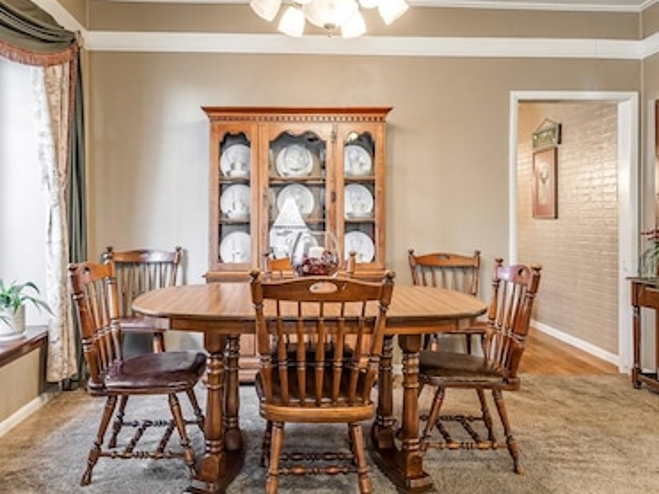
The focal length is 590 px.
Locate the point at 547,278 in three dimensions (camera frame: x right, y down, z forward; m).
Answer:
(2.22, 0.31, 6.15)

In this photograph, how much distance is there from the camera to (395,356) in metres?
4.34

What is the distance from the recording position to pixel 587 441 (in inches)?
121

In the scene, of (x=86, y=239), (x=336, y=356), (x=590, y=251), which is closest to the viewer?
(x=336, y=356)

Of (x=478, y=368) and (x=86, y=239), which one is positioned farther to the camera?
(x=86, y=239)

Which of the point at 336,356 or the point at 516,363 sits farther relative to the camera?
the point at 516,363

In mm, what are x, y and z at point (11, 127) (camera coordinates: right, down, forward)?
(-1911, -721, 3392)

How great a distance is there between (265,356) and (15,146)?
2.32 m

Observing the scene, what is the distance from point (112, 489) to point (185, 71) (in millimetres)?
2872

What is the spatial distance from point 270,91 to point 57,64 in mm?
1465

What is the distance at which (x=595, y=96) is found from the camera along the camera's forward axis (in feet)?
14.7

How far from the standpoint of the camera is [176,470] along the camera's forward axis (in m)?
2.59

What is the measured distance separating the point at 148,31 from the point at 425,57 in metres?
2.02

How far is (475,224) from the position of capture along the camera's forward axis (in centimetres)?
442

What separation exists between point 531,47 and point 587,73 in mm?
462

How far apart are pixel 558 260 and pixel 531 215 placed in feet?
2.64

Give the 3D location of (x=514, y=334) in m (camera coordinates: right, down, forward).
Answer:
(0.79, 0.38, 2.58)

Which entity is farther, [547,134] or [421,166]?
[547,134]

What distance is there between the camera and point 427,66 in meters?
4.34

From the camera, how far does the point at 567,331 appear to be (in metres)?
5.70

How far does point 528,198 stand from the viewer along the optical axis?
21.8 ft

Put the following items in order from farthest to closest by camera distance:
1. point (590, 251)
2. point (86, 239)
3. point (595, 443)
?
1. point (590, 251)
2. point (86, 239)
3. point (595, 443)

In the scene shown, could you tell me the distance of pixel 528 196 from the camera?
6645 mm
